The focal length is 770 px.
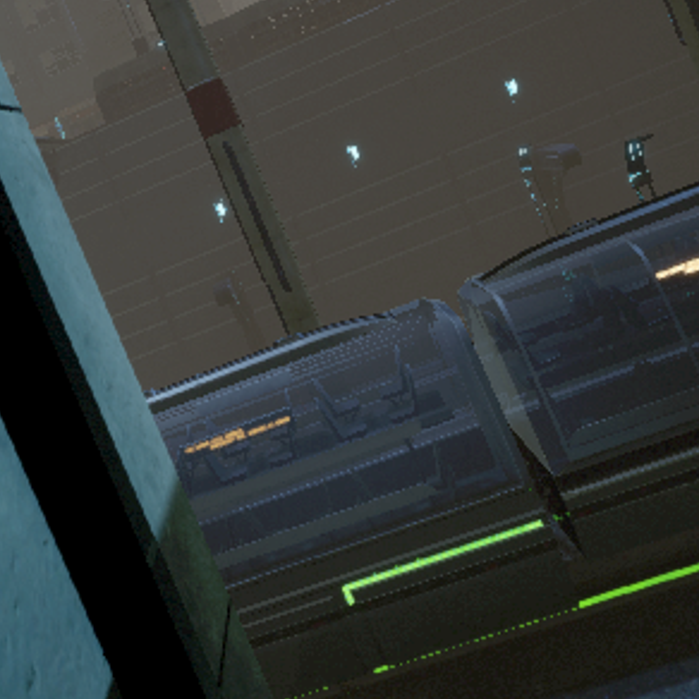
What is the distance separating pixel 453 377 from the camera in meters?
24.8

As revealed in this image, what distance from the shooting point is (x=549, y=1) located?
27.9m

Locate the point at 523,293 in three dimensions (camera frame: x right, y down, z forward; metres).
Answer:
(6.17, -2.37, 30.56)

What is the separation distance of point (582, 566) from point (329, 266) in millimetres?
16765

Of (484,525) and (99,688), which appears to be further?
(484,525)

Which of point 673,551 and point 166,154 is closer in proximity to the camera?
point 673,551

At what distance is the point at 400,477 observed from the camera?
15.5 metres

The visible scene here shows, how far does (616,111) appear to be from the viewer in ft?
96.2

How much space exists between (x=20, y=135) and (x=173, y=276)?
27395 mm

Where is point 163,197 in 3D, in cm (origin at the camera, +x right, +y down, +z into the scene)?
(-721, -591, 2834)

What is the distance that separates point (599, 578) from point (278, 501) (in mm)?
5532

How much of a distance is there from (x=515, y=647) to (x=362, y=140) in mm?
19104

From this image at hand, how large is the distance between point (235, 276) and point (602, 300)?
18.0 meters

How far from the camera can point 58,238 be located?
8.16 ft

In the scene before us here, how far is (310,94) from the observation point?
27.9 m

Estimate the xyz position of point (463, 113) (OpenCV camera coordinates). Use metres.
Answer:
(4.05, -8.90, 28.83)

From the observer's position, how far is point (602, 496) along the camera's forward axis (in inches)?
512

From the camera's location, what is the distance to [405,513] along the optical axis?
1491cm

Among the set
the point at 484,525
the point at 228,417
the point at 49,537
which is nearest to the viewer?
the point at 49,537

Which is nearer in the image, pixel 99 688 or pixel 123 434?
pixel 99 688

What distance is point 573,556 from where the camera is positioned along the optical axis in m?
16.1

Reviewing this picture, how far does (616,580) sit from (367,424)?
4818 millimetres

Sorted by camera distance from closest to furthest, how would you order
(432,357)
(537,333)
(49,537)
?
(49,537), (537,333), (432,357)
